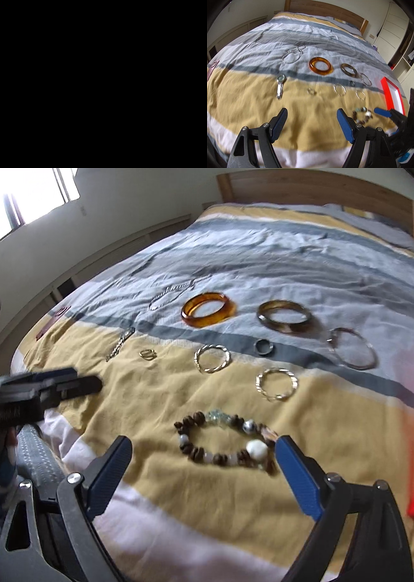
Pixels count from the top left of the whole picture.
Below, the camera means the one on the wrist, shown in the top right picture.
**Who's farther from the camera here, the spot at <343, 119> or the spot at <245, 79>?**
the spot at <245, 79>

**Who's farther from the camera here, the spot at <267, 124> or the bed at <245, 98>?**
the bed at <245, 98>

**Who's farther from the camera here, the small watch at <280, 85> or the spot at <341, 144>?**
the small watch at <280, 85>

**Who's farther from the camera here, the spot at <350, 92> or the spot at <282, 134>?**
the spot at <350, 92>

